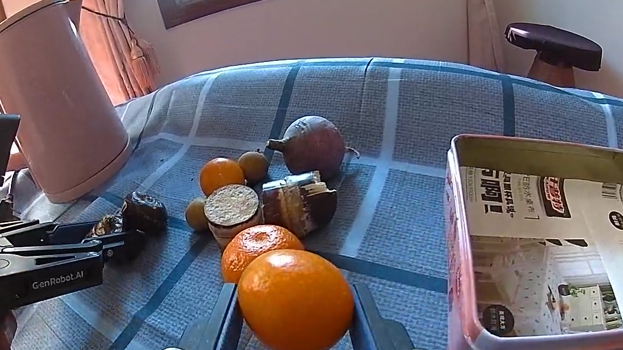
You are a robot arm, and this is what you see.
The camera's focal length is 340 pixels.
Of the large orange near (293, 297) and the smaller orange near (256, 240), is the large orange near (293, 297) the one that isn't nearer the camera?
No.
If the rule is 'grab the smaller orange near (256, 240) unless it is closer to the camera than the large orange near (293, 297)', should the smaller orange near (256, 240) be grabbed?
Yes.
If this image were a map with north pointing down, which of the large orange near (293, 297) or the smaller orange near (256, 240) would lie further north?
The large orange.
